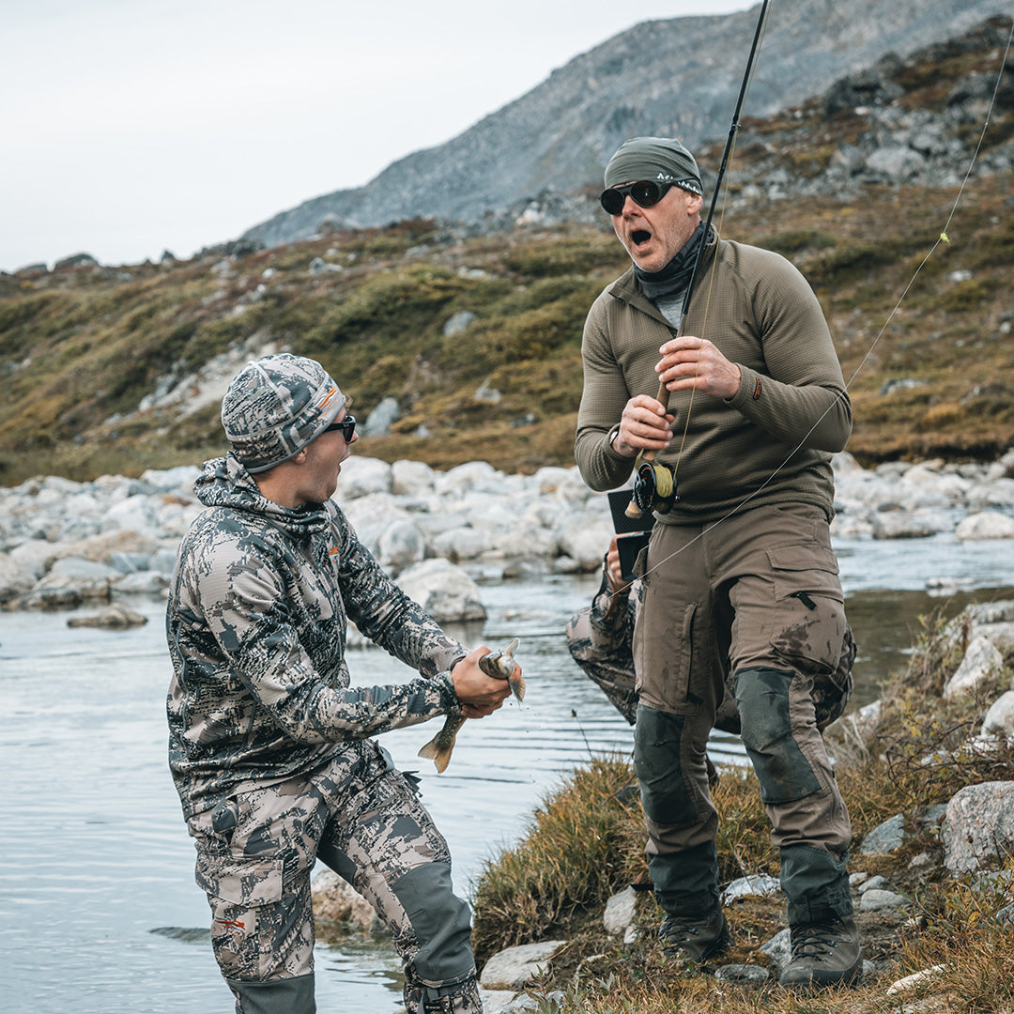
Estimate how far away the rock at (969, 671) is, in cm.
583.6
